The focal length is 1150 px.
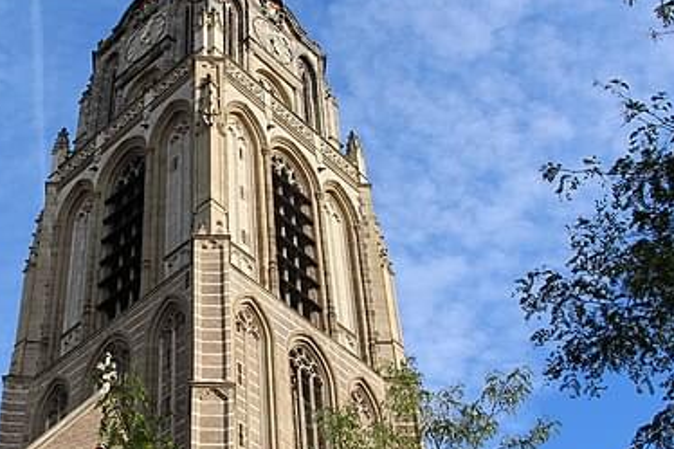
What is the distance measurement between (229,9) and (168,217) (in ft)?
43.0

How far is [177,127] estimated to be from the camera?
38038 mm

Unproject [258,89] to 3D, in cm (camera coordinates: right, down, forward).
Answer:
(-278, -474, 4047)

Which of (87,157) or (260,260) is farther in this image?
(87,157)

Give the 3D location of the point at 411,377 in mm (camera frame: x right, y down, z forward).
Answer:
(973, 2022, 15241)

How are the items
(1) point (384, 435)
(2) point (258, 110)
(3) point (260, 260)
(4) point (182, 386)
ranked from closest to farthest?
(1) point (384, 435) < (4) point (182, 386) < (3) point (260, 260) < (2) point (258, 110)

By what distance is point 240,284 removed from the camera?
30.3 m

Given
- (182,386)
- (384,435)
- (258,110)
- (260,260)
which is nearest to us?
(384,435)

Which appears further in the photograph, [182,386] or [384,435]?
[182,386]

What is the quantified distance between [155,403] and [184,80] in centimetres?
1513

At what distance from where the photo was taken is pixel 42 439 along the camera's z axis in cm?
2800

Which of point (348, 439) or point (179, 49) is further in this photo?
point (179, 49)

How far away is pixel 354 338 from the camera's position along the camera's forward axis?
115 ft

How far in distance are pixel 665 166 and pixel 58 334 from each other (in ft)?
91.7

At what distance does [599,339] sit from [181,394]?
720 inches

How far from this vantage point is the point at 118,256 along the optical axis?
35777mm

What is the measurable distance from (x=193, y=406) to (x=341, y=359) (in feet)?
25.7

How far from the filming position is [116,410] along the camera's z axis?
33.2 feet

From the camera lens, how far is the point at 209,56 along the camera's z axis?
1541 inches

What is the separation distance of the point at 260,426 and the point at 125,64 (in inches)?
919

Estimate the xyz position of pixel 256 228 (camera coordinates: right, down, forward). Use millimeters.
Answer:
(-2394, 104, 34035)

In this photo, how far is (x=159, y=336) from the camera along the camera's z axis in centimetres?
2968

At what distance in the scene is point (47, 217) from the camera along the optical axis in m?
40.1
